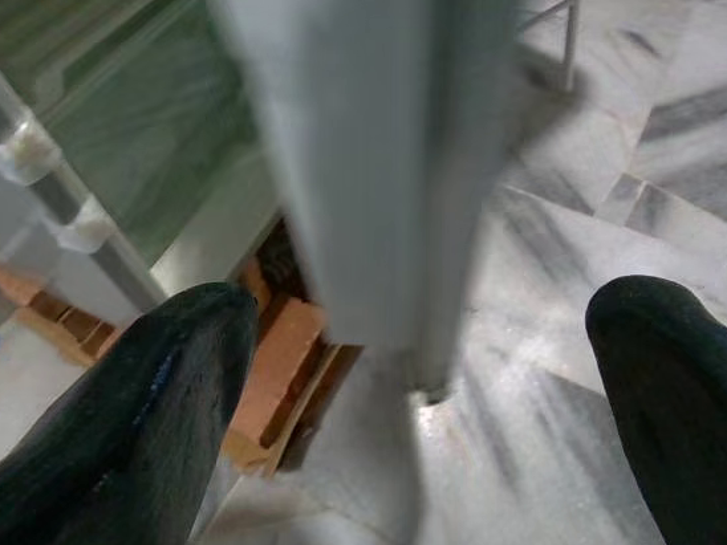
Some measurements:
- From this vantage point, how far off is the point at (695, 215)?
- Close to 0.941 metres.
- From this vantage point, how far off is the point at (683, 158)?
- Close to 1.012 metres.
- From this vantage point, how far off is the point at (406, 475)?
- Close to 0.743 metres.
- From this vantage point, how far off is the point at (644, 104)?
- Close to 1.094 metres.
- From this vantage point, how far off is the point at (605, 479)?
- Close to 0.726 metres.
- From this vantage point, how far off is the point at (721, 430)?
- Close to 0.064 metres.
